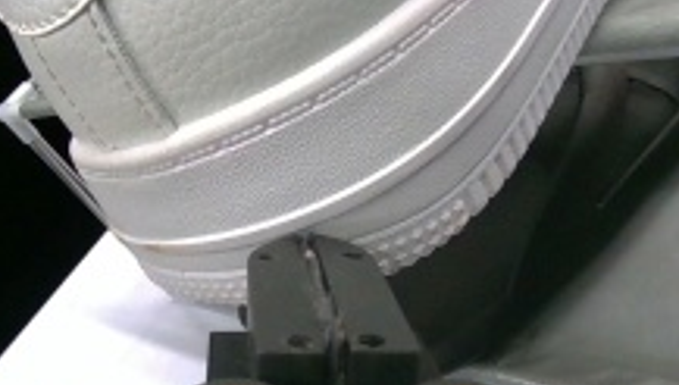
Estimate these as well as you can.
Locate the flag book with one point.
not in view

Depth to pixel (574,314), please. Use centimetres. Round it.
33

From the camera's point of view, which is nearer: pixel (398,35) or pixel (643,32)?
pixel (398,35)

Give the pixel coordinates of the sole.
(320,192)

